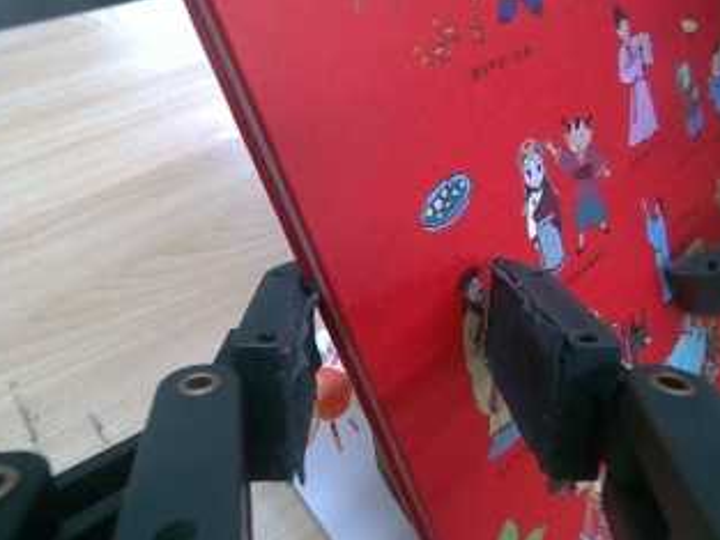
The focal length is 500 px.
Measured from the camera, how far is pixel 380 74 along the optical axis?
83 millimetres

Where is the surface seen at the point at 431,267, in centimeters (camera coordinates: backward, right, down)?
(-9.1, 1.3, 0.0)

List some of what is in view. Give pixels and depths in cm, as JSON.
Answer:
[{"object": "book", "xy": [507, 113], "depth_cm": 9.8}]

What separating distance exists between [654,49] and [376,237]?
0.104 meters

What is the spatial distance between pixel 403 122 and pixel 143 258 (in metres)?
0.196

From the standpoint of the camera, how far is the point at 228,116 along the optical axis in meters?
0.317

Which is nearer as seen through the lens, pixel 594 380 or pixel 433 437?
pixel 594 380

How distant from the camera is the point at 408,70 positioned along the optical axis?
0.085 m

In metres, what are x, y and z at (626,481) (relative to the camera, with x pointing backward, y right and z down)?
(-0.065, 0.034, 0.027)

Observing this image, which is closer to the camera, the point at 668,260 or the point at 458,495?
the point at 458,495

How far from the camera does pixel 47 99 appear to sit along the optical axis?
30.1cm

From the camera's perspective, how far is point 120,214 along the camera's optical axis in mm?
257

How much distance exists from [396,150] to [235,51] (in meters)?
0.030

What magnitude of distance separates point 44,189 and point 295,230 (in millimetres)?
242

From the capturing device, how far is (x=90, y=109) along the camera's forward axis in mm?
303

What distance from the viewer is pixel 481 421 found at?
0.101 meters

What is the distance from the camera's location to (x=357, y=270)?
83mm

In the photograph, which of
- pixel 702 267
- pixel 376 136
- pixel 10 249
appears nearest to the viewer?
pixel 376 136
